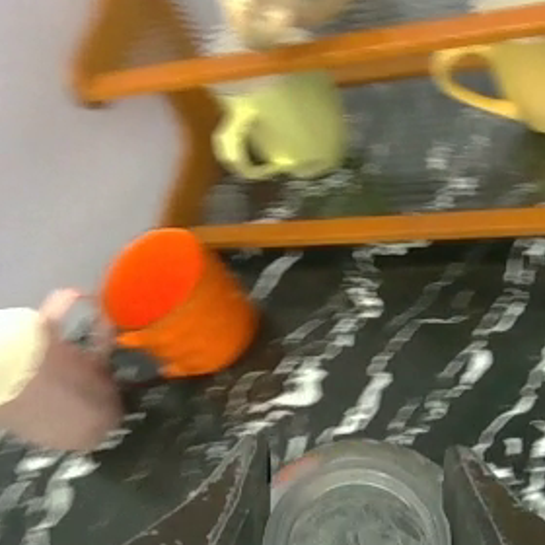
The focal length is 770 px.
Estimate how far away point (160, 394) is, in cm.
61.2
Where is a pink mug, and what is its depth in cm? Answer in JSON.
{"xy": [12, 374], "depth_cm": 54.1}
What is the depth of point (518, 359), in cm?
51.6
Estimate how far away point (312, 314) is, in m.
0.594
